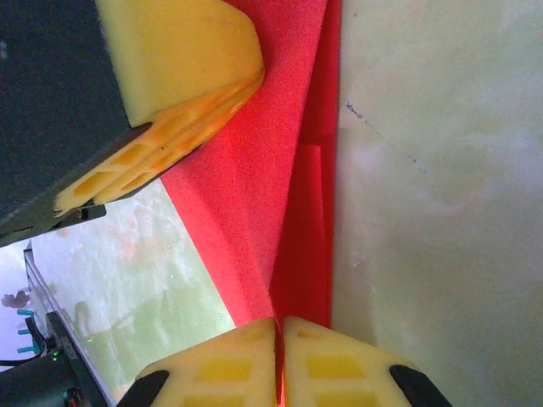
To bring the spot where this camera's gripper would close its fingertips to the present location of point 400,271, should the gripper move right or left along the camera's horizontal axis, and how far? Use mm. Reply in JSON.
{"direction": "right", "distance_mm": 25}

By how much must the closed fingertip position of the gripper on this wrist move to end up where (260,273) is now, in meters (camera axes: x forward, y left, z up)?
(0.008, 0.006, 0.015)

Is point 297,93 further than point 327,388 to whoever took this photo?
Yes

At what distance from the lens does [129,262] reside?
0.627 feet

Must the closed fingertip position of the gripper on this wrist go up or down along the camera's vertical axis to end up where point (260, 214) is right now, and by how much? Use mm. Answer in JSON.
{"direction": "up", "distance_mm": 34}

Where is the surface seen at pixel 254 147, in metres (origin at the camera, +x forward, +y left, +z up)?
(0.093, 0.006, 0.016)

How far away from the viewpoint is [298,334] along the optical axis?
7.8 centimetres

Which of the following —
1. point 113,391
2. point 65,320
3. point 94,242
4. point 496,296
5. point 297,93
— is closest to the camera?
point 496,296

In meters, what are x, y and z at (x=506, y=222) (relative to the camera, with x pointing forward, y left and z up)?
(0.055, -0.039, -0.003)

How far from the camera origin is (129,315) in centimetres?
20.5

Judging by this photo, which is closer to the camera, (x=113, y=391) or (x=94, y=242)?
(x=94, y=242)

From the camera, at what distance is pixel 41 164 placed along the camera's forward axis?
0.061m

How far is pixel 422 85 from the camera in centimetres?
6.2

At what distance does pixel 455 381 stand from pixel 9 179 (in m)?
0.095

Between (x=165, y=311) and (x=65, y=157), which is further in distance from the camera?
(x=165, y=311)

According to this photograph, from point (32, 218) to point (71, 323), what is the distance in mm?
343

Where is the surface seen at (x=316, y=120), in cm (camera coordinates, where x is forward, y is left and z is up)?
(7.8, -1.0, 2.0)

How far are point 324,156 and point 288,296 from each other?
0.041 meters

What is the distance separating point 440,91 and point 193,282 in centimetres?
11.4

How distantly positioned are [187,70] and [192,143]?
3.6 cm

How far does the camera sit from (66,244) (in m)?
0.312

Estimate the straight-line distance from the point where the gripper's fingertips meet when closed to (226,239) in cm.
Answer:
3.6

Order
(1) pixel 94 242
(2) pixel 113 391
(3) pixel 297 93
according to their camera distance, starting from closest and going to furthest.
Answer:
1. (3) pixel 297 93
2. (1) pixel 94 242
3. (2) pixel 113 391

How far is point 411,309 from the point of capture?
0.070 metres

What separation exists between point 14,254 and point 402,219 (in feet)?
2.280

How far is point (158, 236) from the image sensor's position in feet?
0.517

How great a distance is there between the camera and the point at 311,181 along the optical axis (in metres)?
0.081
